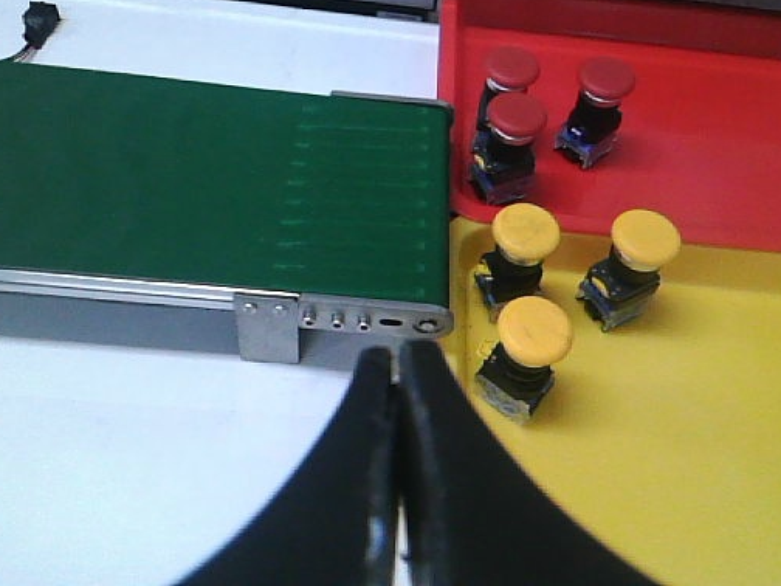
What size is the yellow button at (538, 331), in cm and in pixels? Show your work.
Physical span: about 3.7 cm
Edge pixels: (498, 331), (572, 331)
Span in the image = 572 - 498 = 74 px
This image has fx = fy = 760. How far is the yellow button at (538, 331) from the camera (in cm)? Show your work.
Distance from the camera = focal length * physical span / span in the image = 760 * 3.7 / 74 = 38.0 cm
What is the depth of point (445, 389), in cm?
9.6
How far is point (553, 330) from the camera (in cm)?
38.1
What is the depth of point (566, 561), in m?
0.062
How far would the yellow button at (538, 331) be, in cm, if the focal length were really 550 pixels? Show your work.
Distance from the camera = focal length * physical span / span in the image = 550 * 3.7 / 74 = 27.5 cm
